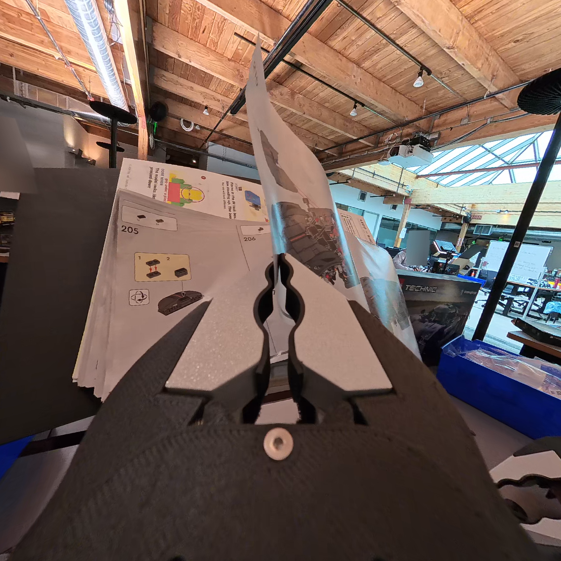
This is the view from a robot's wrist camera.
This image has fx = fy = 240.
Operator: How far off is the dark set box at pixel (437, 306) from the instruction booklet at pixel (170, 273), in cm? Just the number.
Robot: 64.2
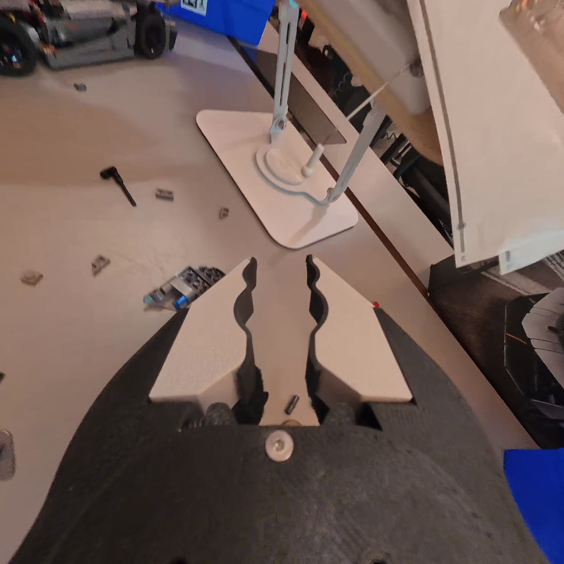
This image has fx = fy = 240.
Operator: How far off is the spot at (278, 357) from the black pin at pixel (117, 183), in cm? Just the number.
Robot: 22.1
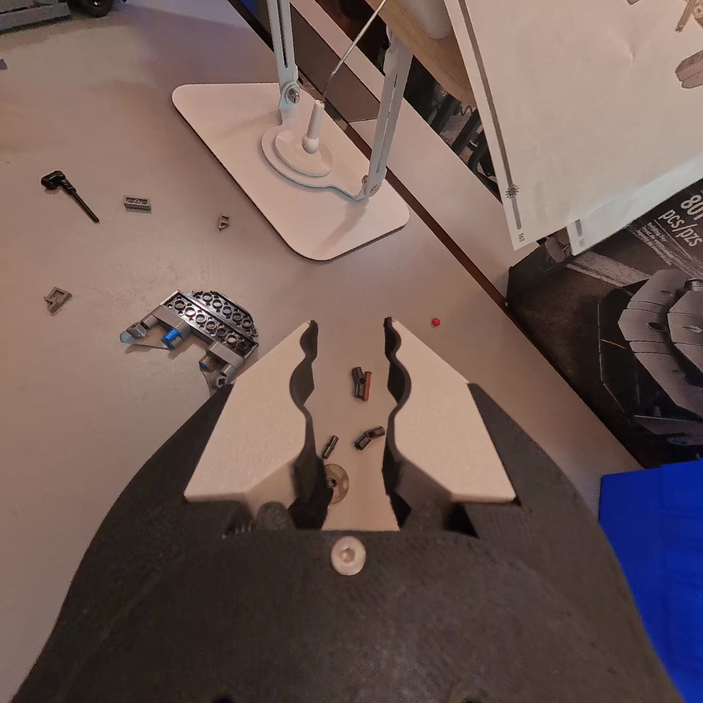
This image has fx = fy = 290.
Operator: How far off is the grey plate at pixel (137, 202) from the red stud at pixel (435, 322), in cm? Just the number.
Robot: 26.6
